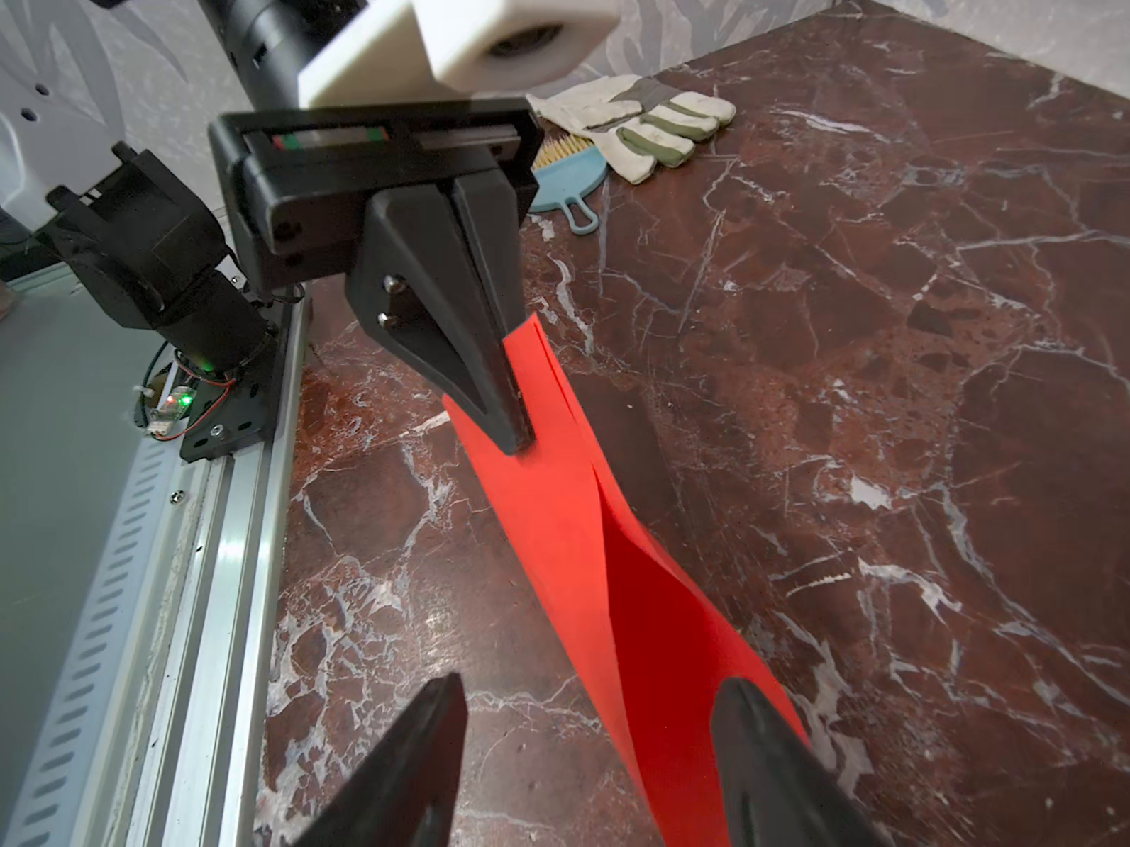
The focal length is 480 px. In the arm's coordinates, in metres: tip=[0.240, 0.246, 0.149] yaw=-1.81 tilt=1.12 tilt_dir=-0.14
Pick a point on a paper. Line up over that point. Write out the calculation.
Paper: pixel (623, 647)
Spot straight below the gripper: (624, 733)
Offset right in the picture ≈ 0.002 m
Offset up in the picture ≈ 0.019 m
Picture right, in the arm's axes = (cos(yaw), sin(yaw)) = (cos(-1.81), sin(-1.81)) = (-0.237, -0.972)
Picture up, in the arm's axes = (-sin(yaw), cos(yaw)) = (0.972, -0.237)
Move = offset right · picture right + offset up · picture up = 0.002 · (-0.237, -0.972) + 0.019 · (0.972, -0.237) = (0.018, -0.006) m
New position = tip + move = (0.240, 0.246) + (0.018, -0.006) = (0.258, 0.240) m
Distance to move = √(0.018² + (-0.006)²) = 0.019 m
Lined up to begin with (within 0.02 m)? 0.019 < 0.02, so yes
